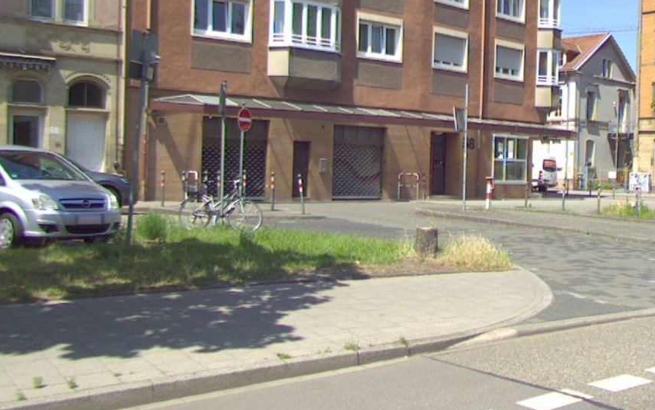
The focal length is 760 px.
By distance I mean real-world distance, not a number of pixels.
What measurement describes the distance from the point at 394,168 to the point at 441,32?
605 cm

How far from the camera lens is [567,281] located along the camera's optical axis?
10.2 m

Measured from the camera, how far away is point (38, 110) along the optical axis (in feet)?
78.9

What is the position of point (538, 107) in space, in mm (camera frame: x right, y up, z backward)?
(10235, 4572, -35523)

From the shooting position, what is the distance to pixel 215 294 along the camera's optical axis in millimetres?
8180

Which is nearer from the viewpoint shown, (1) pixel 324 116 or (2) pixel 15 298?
(2) pixel 15 298

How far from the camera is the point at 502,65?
34038mm

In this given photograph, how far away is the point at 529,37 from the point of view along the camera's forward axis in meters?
34.9

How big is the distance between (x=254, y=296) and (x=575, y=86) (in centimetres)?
4819

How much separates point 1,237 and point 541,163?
42.5m

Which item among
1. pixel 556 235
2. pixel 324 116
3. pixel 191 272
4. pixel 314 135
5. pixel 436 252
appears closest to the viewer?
pixel 191 272

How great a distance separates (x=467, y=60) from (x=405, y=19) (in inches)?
151

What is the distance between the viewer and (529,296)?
29.2 feet

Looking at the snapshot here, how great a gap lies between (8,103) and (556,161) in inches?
1447

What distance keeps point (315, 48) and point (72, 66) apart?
8101 mm

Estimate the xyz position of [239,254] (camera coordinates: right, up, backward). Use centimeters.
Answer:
(-117, -65, -1078)

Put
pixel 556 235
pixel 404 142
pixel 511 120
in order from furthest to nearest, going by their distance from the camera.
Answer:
pixel 511 120 → pixel 404 142 → pixel 556 235

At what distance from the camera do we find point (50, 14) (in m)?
24.1

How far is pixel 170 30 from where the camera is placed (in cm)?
2556

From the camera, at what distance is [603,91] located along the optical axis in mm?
53971

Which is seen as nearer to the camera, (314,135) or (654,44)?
(314,135)

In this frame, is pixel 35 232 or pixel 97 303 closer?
pixel 97 303

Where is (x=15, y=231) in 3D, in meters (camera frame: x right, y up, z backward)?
(-4.34, -0.34, -11.51)
